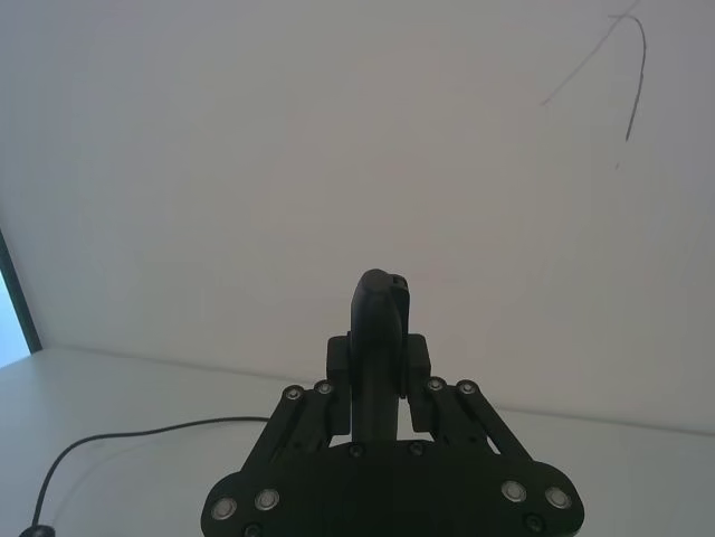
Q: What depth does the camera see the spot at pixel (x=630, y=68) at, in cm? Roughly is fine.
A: approx. 40 centimetres
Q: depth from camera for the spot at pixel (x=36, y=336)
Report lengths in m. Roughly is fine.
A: approx. 0.87 metres
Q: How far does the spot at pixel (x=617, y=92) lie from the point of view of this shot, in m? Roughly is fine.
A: approx. 0.41 metres
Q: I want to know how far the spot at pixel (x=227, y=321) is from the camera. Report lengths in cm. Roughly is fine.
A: approx. 67 centimetres
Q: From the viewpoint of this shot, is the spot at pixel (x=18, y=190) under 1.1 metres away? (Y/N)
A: Y
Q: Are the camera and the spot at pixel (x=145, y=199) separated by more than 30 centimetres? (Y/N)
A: Y
